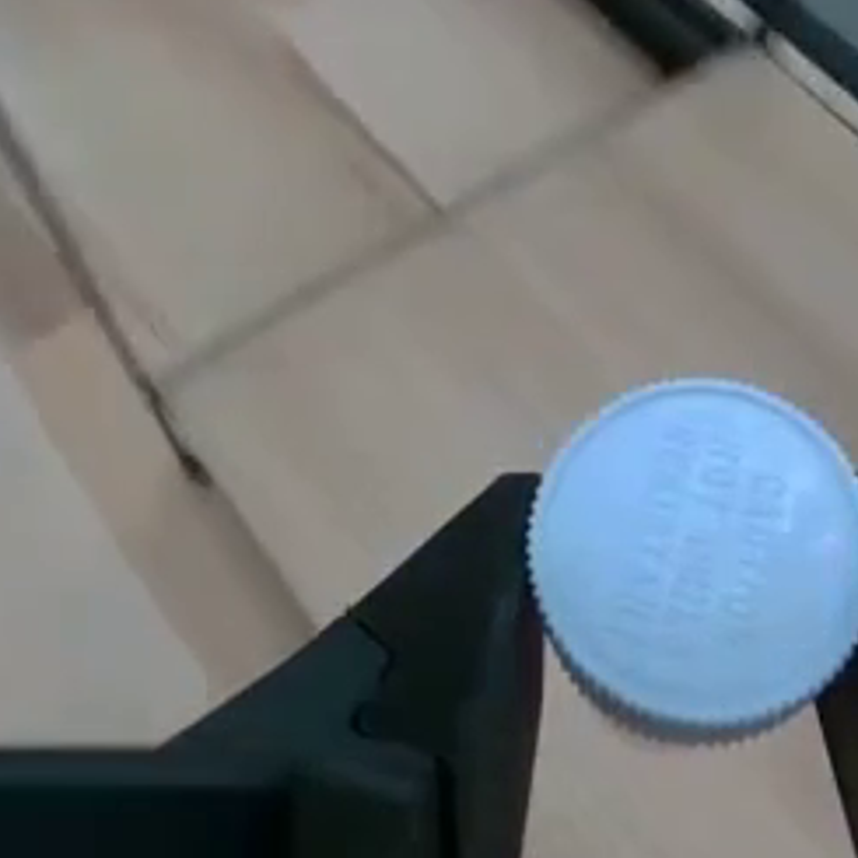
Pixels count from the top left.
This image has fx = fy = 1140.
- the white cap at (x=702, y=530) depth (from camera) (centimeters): 8.4
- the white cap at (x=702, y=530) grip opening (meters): 0.025
